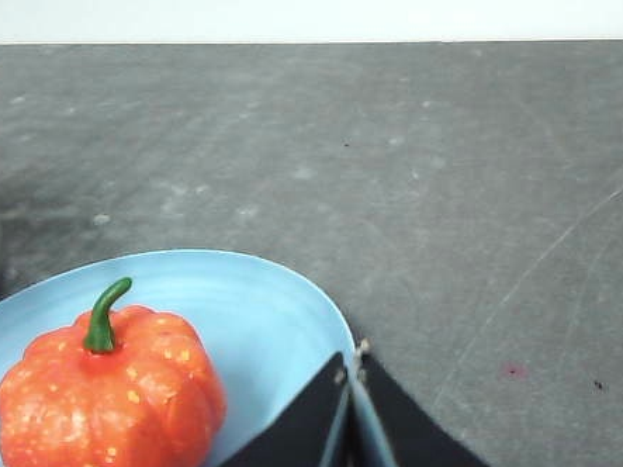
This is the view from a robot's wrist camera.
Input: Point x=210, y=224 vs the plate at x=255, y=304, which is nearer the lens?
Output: the plate at x=255, y=304
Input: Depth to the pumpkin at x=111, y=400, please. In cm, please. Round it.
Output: approximately 22 centimetres
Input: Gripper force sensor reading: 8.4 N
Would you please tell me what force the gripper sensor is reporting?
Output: The gripper force sensor is reporting 8.4 N.
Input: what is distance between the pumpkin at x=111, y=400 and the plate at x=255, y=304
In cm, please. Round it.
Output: approximately 12 centimetres
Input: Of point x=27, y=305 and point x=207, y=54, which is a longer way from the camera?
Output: point x=207, y=54
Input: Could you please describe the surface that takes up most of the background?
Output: It is a dark grey surface with scratches, pale marks and a few small spots.
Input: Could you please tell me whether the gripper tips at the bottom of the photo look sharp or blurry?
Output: The gripper tips look rather blurry.
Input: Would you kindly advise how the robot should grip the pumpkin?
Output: It would be best to close the gripper gently around its rounded body rather than pull on the stem, which might come off.
